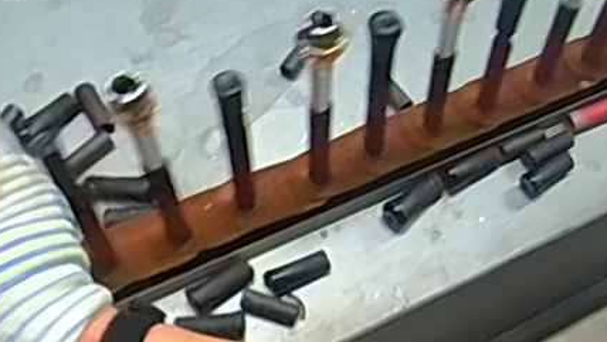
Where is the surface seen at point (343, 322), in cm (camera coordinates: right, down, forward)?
(3.0, 11.2, 58.9)

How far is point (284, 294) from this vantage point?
0.597m

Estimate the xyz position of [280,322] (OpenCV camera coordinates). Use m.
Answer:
(-0.016, 0.110, 0.586)

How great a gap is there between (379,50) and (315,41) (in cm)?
7.5

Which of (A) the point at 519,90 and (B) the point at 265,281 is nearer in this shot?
(B) the point at 265,281

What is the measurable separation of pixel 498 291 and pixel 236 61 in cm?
38.0

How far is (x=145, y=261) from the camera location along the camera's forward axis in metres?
0.595

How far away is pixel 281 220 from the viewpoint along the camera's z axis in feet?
2.057

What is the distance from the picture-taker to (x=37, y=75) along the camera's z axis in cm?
72.3

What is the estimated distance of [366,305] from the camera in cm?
59.4

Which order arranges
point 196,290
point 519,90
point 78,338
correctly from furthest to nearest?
point 519,90, point 196,290, point 78,338

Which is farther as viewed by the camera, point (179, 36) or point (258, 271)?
point (179, 36)

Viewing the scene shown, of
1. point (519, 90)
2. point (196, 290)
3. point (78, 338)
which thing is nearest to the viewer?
point (78, 338)

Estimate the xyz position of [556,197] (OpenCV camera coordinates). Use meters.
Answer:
(0.207, 0.022, 0.636)

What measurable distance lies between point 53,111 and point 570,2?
0.415 m

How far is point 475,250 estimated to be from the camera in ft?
2.019

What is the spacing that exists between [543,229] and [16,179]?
1.258ft

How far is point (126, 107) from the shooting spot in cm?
45.6

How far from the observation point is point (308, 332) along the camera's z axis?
58.5 centimetres

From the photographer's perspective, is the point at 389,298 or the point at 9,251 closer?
the point at 9,251

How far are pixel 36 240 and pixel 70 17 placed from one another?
1.279 feet

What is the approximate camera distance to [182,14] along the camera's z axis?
75.7 centimetres
